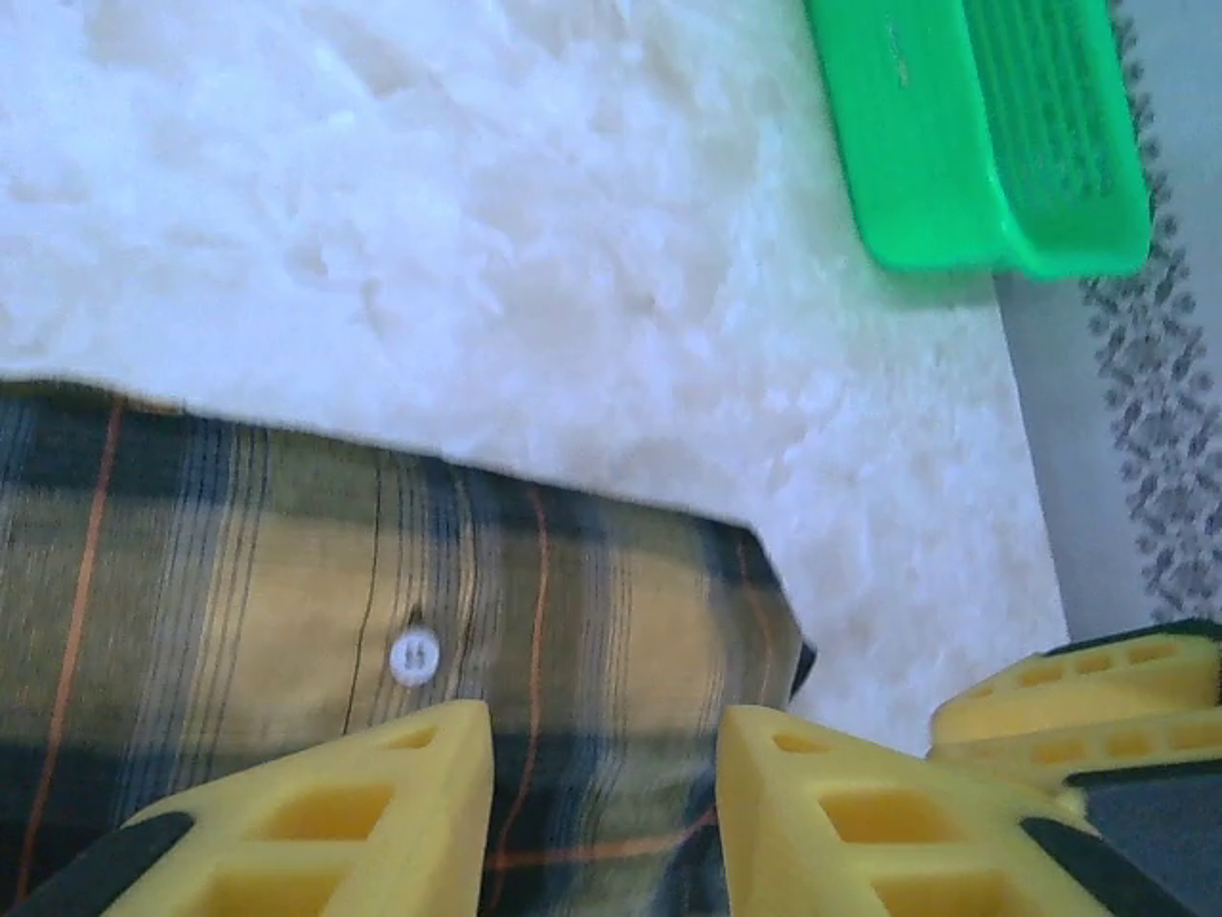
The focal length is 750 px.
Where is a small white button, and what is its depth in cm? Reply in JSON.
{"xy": [417, 650], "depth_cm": 19.5}
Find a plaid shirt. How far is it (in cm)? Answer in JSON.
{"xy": [214, 581], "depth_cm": 17.4}
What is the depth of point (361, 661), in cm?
19.0
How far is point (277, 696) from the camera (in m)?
0.181
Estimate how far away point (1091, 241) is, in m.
0.531
